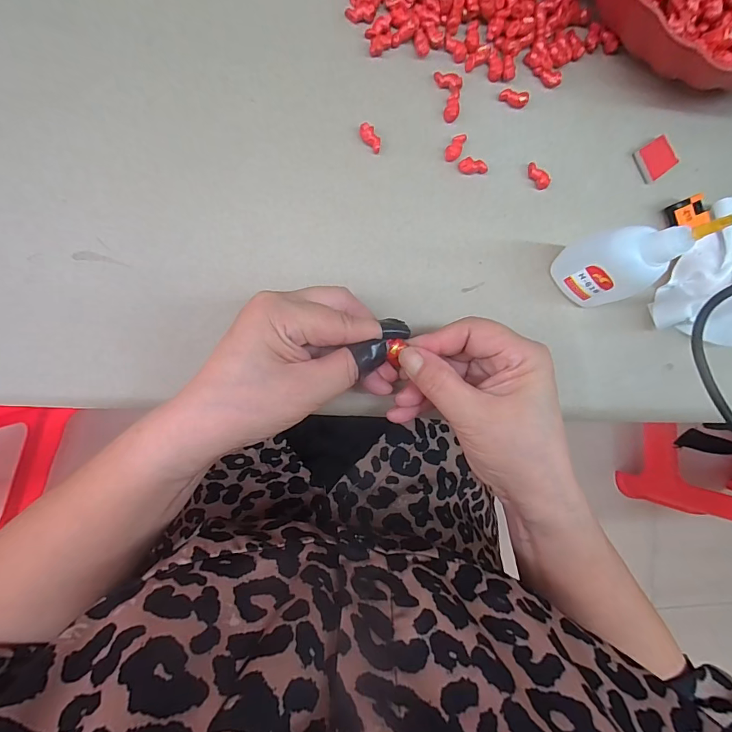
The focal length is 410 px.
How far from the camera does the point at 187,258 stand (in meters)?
0.244

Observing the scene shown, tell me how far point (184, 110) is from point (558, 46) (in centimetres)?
24.4

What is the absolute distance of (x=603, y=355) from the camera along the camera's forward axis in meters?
0.284

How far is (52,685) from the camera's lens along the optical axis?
0.510ft

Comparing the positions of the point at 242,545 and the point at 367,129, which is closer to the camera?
the point at 242,545

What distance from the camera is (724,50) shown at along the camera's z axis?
27.9cm

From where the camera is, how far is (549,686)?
0.174 m

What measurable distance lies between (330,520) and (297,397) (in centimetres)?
15.9

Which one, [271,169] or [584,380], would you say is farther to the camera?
[584,380]

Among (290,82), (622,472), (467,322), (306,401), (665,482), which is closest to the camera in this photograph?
(306,401)

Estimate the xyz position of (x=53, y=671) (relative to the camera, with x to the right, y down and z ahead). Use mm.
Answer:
(-122, 120, 160)

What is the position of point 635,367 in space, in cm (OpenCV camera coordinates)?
(18.9, 0.1, 28.6)

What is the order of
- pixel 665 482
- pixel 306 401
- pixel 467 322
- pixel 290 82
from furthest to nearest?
pixel 665 482 → pixel 290 82 → pixel 467 322 → pixel 306 401

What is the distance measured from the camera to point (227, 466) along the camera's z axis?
1.220ft

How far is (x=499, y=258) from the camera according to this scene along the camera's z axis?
272 mm

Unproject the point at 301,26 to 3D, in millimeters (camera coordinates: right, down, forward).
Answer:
(-39, -207, 249)

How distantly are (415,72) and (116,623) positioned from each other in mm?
339

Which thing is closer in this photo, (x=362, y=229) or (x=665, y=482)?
(x=362, y=229)

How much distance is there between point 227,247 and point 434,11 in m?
0.197

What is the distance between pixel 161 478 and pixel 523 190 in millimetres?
280

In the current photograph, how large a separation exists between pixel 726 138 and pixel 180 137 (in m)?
0.376

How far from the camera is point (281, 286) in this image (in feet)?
0.833

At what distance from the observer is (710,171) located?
29.3 centimetres
